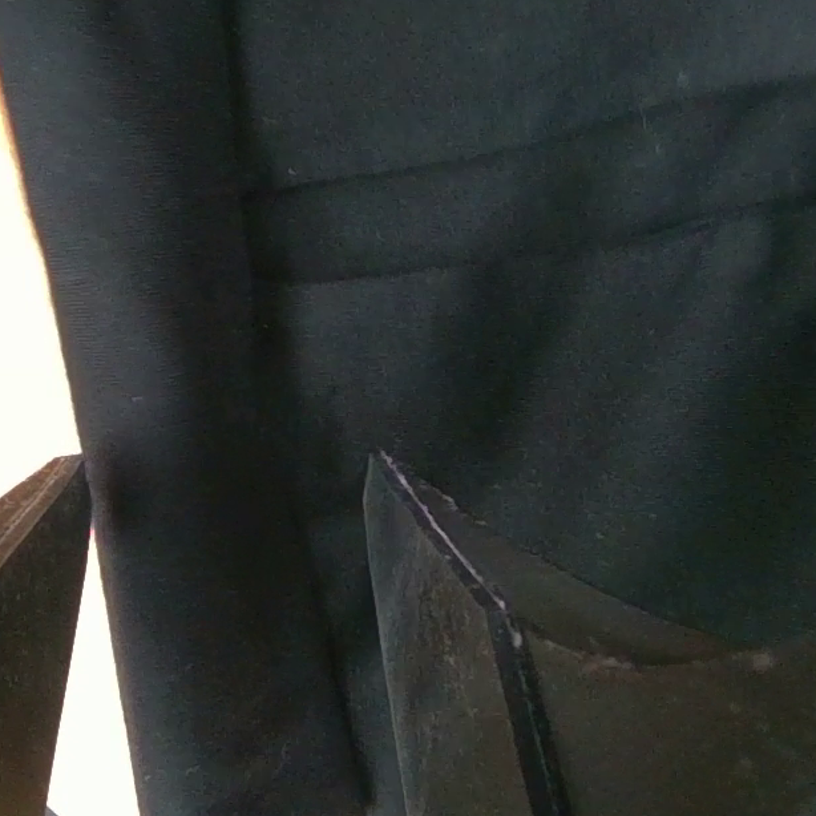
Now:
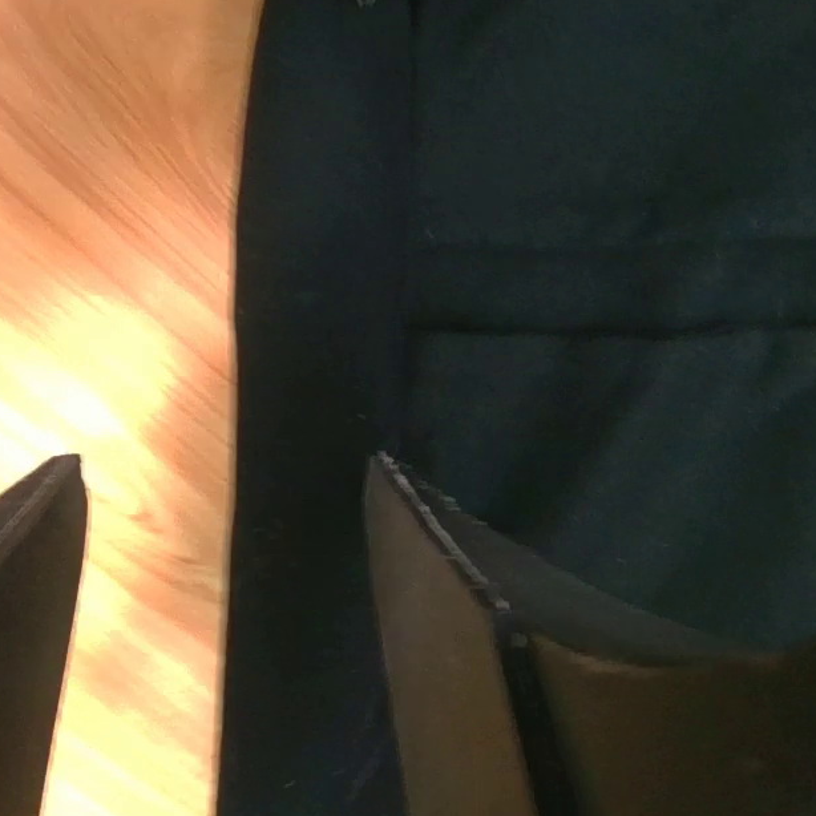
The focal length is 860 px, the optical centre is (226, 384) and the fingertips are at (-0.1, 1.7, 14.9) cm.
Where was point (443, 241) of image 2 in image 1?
[308, 177]
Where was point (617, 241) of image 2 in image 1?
[523, 135]
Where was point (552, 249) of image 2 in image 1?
[440, 161]
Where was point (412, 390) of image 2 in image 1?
[293, 354]
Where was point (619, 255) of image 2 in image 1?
[529, 153]
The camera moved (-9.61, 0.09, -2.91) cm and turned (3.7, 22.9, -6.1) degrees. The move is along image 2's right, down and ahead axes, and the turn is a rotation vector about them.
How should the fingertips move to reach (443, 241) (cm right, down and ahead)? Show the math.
In image 1: (308, 177)
Lens distortion: small
Without the rotation = (308, 177) rotated by (-3.7, -22.9, 6.1) degrees = (-23, 220)
Parallax in x = -23 - 443 = -466 px
Pixels from centre = -23 - 226 = -249 px
Depth = (focal length × move right - pixels from centre × move ahead) / parallax = (860 × (-9.61) - (-249) × (-2.91)) / (-466) = (-8264.6 - 724.59) / (-466) = -8989.19 / (-466) = 19.3 cm
Right of the camera = (x - centre x) × depth / focal length = (443 - 226) × 19.3 / 860 = 4.9 cm
Down from the camera = (y - centre y) × depth / focal length = (241 - 384) × 19.3 / 860 = -3.2 cm
Offset = (right, down, depth) - fingertips = (4.9, -3.2, 19.3) - (-0.1, 1.7, 14.9) = (5.0, -4.9, 4.4) cm
Would closing now pinch that exact spot? no
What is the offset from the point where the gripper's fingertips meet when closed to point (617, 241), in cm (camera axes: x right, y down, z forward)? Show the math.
In image 1: (523, 135)
Lens distortion: small
Without the rotation = (523, 135) rotated by (-3.7, -22.9, 6.1) degrees = (187, 220)
Parallax in x = 187 - 617 = -430 px
Pixels from centre = 187 - 226 = -39 px
Depth = (focal length × move right - pixels from centre × move ahead) / parallax = (860 × (-9.61) - (-39) × (-2.91)) / (-430) = (-8264.6 - 113.49) / (-430) = -8378.09 / (-430) = 19.5 cm
Right of the camera = (x - centre x) × depth / focal length = (617 - 226) × 19.5 / 860 = 8.9 cm
Down from the camera = (y - centre y) × depth / focal length = (241 - 384) × 19.5 / 860 = -3.2 cm
Offset = (right, down, depth) - fingertips = (8.9, -3.2, 19.5) - (-0.1, 1.7, 14.9) = (9.0, -4.9, 4.6) cm
Would closing now pinch that exact spot? no
